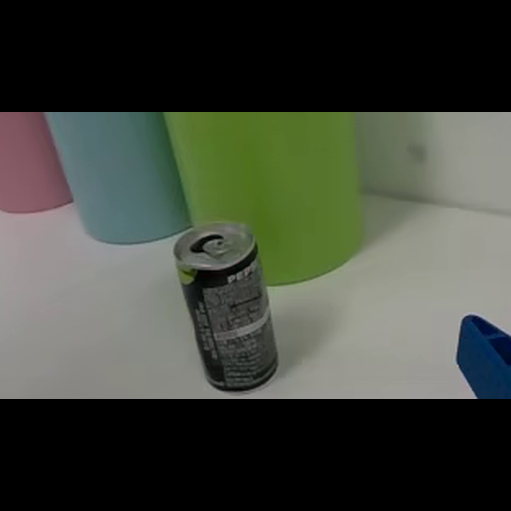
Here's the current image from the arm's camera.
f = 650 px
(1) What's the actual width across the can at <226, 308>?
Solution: 5.0 cm
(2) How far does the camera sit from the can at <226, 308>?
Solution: 39.3 cm
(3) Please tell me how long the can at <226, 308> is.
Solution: 11.0 cm
